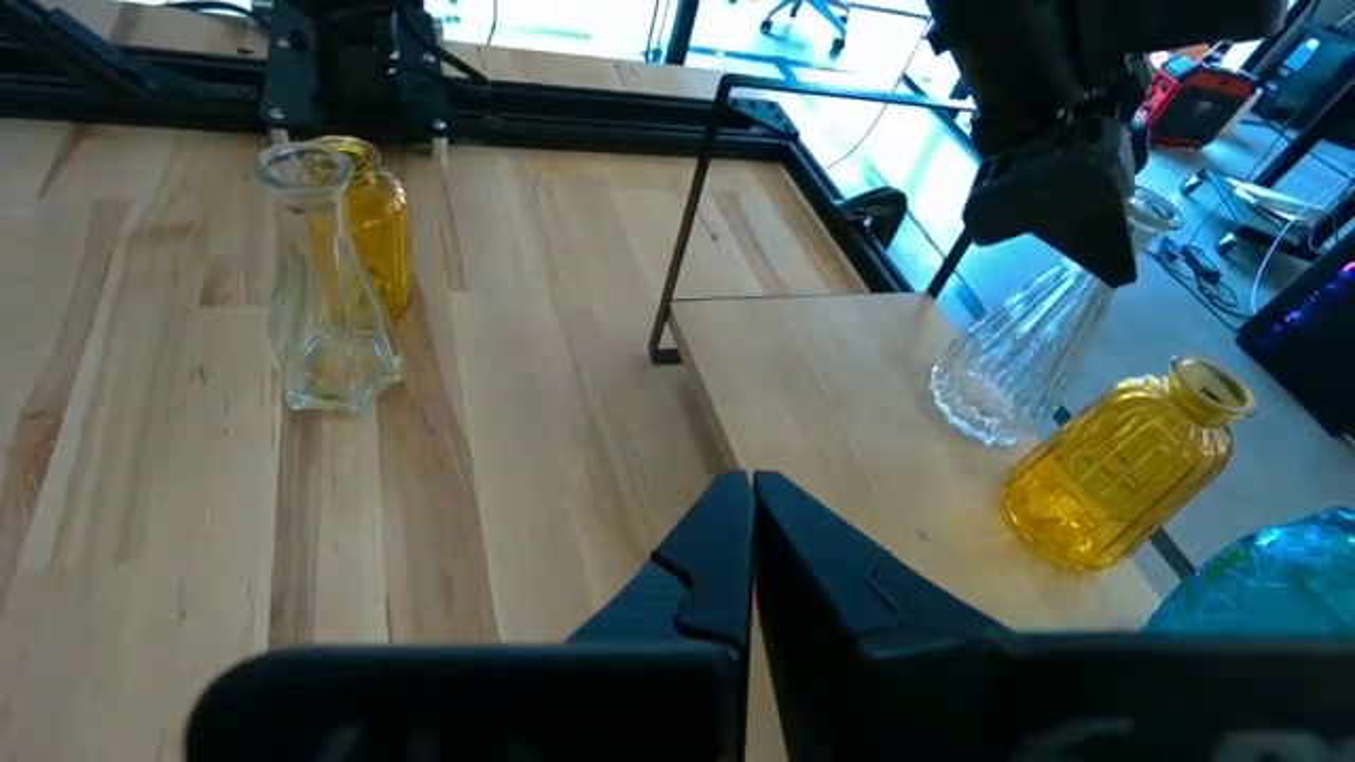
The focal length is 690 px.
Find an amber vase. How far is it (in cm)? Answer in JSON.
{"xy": [1108, 479], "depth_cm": 31.7}
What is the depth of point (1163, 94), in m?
3.400
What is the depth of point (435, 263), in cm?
44.7
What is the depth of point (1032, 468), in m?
0.351
